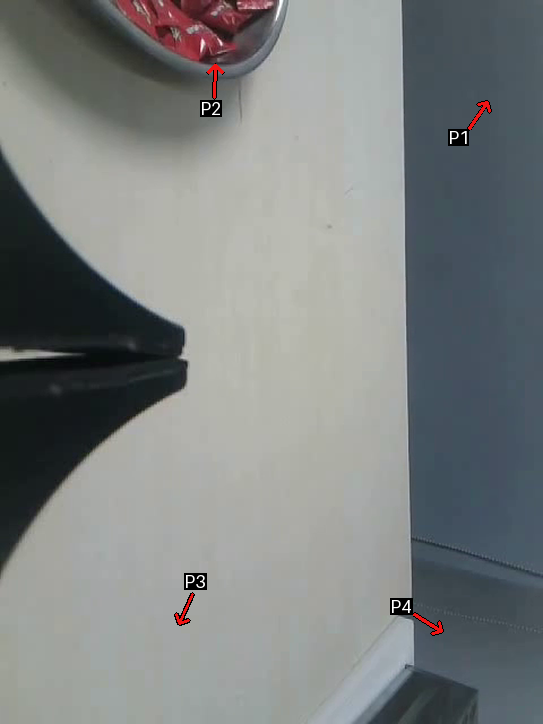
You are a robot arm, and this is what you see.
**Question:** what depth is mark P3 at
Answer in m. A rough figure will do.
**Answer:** Approx. 0.37 m.

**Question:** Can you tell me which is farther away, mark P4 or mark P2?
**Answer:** Mark P4.

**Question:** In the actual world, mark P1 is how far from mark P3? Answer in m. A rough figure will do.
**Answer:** Approx. 0.76 m.

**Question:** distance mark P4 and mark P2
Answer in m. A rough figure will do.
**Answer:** Approx. 0.90 m.

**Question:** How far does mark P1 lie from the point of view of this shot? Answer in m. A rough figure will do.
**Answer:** Approx. 0.79 m.

